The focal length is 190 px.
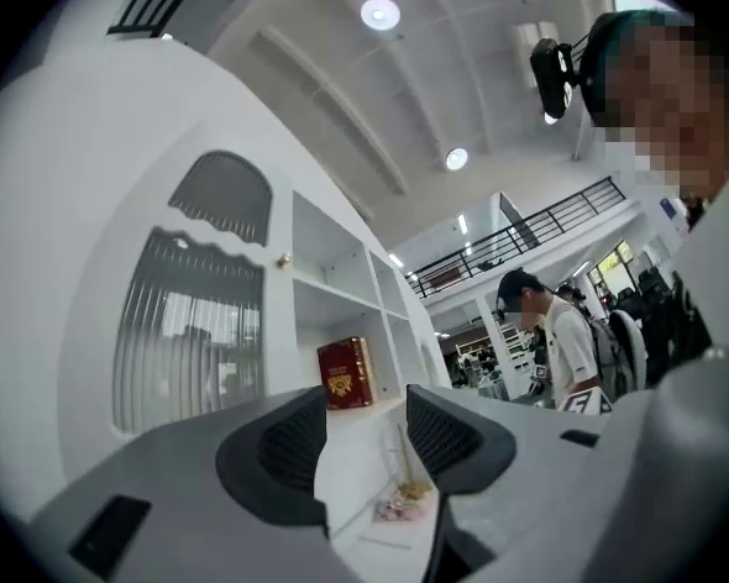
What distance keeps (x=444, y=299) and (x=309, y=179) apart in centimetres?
392.9

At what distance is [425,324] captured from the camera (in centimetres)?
212.5

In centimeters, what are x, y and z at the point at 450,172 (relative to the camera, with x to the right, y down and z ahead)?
(266.6, -374.2, 497.3)

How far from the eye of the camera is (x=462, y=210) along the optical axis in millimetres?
5069

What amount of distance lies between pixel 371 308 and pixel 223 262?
46.1 cm

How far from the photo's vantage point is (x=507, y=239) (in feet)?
13.307

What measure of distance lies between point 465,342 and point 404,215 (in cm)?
525.4

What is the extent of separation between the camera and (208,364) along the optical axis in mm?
172

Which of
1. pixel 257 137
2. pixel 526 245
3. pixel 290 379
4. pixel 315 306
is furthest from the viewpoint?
pixel 526 245

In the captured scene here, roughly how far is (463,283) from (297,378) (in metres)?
4.569

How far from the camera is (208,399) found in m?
0.153

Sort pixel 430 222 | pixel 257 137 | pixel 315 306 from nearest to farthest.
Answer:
pixel 315 306
pixel 257 137
pixel 430 222

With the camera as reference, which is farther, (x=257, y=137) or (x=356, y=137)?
(x=356, y=137)

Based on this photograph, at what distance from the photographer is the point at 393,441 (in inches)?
27.87

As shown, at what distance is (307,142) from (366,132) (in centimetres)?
146.8

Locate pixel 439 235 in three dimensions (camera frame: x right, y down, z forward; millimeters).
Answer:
(2525, -1917, 5945)

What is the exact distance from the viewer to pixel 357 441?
59.3 centimetres

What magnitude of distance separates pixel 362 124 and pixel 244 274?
5.204m

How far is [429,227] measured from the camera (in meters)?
5.569

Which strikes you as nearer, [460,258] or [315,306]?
[315,306]

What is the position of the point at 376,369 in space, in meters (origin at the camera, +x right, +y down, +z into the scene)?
(0.040, 0.268, 0.604)

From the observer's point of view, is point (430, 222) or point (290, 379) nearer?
point (290, 379)

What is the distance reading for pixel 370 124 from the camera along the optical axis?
3610 mm
